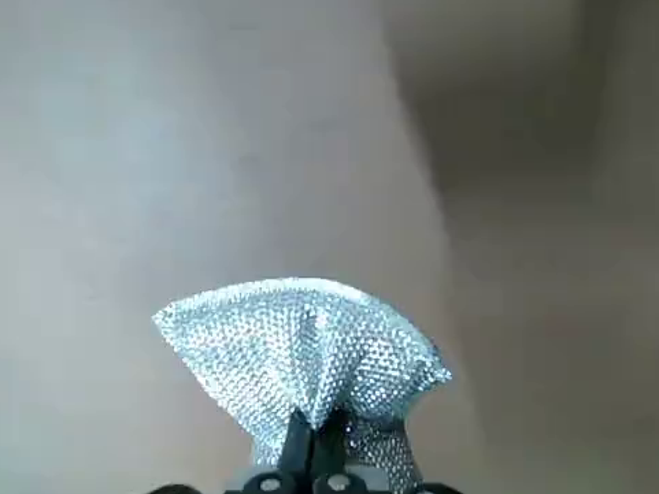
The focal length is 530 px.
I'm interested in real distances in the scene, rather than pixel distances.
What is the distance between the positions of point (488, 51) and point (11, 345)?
0.320 metres

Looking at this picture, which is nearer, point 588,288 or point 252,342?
point 252,342

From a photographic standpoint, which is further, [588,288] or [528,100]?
[588,288]

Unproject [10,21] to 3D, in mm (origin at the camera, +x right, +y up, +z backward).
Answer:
(-127, 90, -216)

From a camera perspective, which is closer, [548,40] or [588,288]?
[548,40]

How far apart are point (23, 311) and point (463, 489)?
30.3 centimetres

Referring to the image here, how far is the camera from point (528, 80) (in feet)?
0.658

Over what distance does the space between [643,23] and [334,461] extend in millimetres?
181

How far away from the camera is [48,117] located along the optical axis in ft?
0.783

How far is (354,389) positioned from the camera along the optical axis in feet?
0.470

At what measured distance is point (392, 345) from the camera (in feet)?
0.460

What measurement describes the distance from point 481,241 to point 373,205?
5.3 centimetres

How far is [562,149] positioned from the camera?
0.699 ft

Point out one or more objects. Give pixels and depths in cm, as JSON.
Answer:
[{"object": "silver sponge cloth", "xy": [302, 353], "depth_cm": 14.5}]

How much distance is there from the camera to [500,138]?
0.215m

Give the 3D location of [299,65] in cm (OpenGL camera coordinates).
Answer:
(-1.2, 7.2, -21.0)

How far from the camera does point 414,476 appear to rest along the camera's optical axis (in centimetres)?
15.6

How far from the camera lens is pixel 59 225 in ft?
0.896
